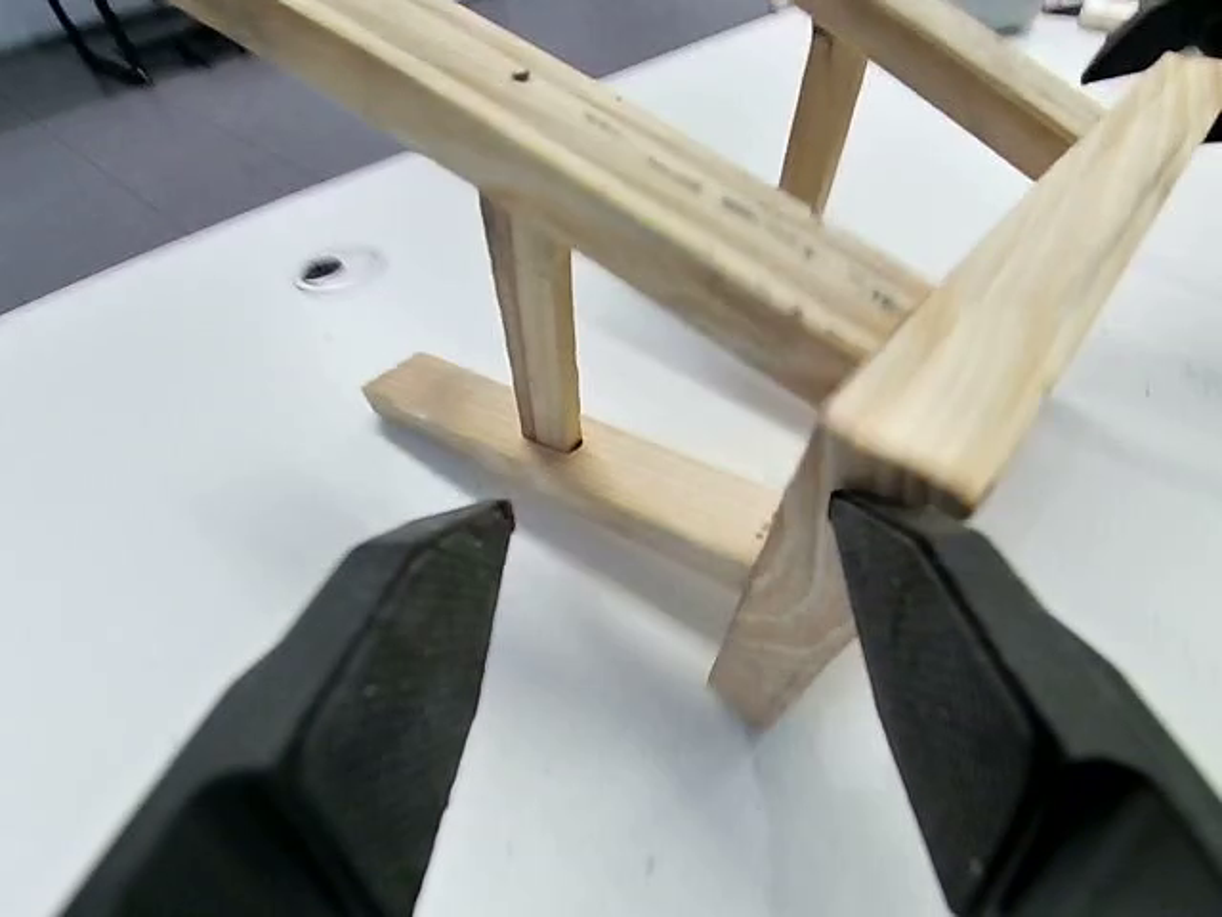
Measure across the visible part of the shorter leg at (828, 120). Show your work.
Physical size ≈ 2.6 cm
Edge pixels: (794, 114), (848, 124)
Apparent size = √((848 − 794)² + (124 − 114)²) = 55 px
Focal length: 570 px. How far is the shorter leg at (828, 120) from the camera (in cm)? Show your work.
Distance = focal length × physical size ÷ apparent size = 570 × 2.6 ÷ 55 = 26.9 cm
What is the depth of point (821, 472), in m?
0.094
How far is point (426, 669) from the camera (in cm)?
7.0
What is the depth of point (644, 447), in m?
0.257
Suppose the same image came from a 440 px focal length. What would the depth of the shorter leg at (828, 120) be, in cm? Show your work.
Distance = focal length × physical size ÷ apparent size = 440 × 2.6 ÷ 55 = 20.8 cm
